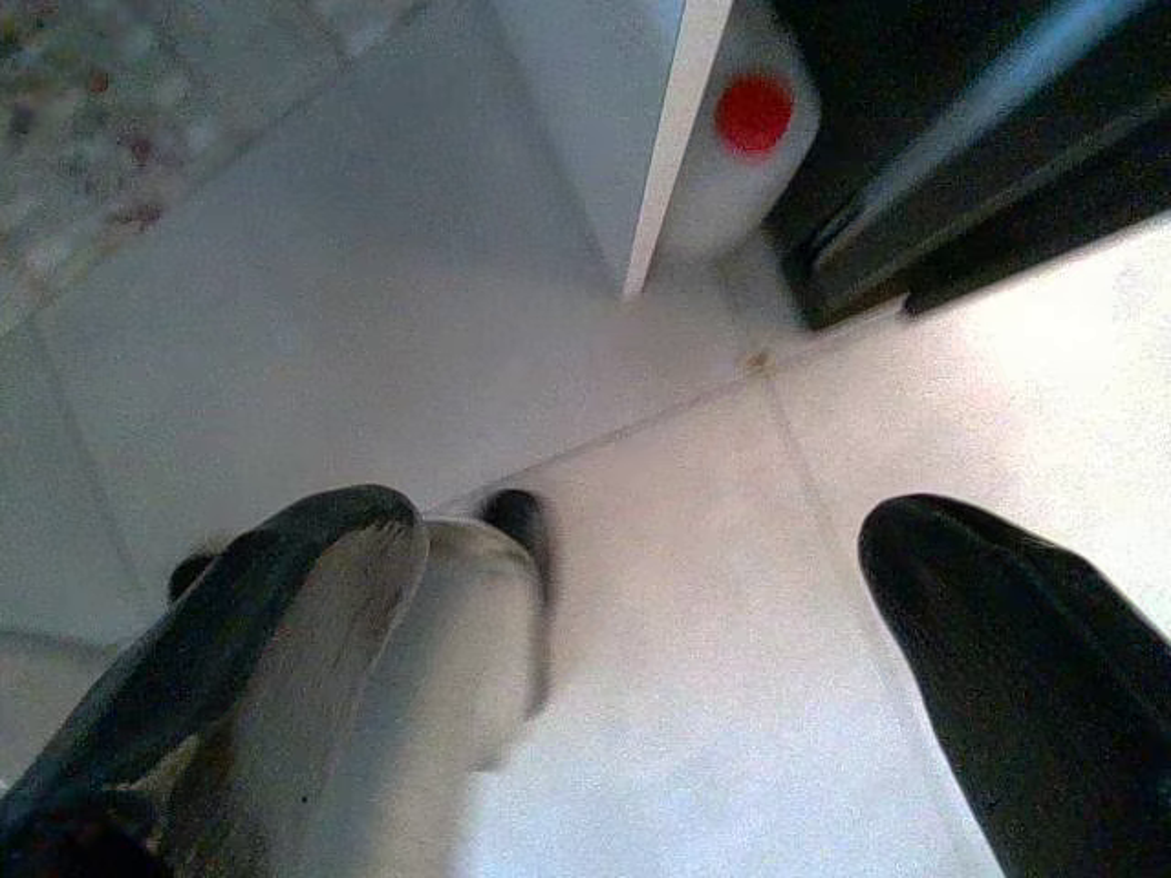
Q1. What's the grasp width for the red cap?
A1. 1.6 inches

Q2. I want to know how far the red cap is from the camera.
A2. 15.6 inches

